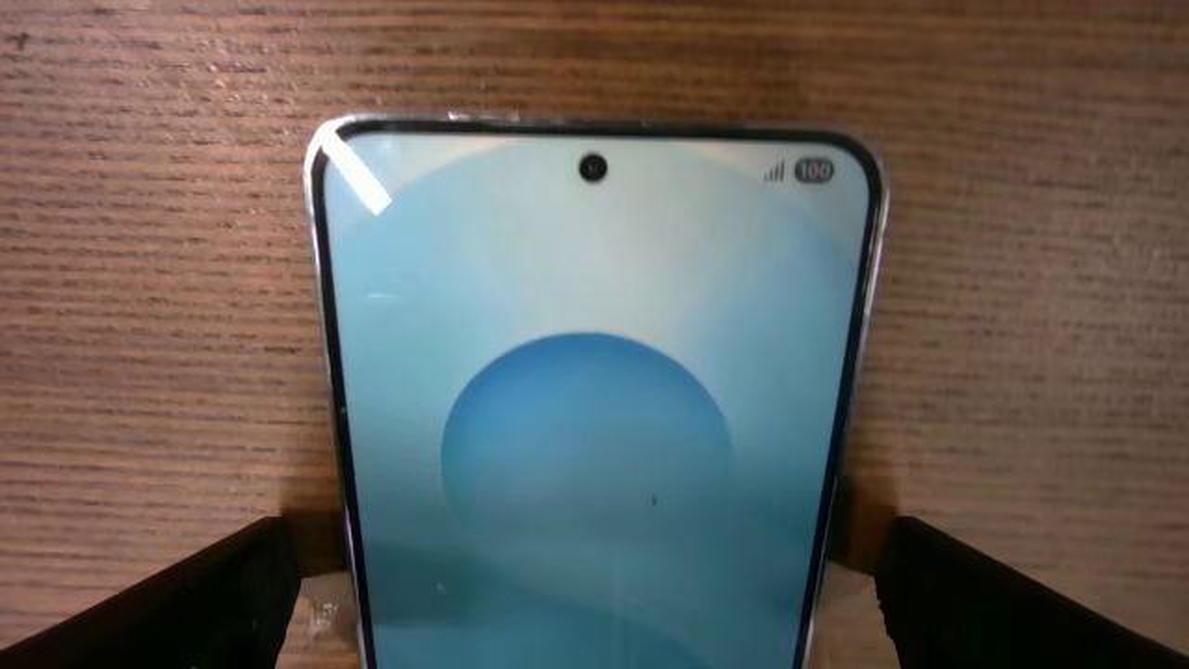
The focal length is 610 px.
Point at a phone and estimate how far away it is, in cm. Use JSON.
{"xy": [597, 279], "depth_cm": 7.6}
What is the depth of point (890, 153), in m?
0.079
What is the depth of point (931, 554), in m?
0.083
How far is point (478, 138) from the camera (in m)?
0.071
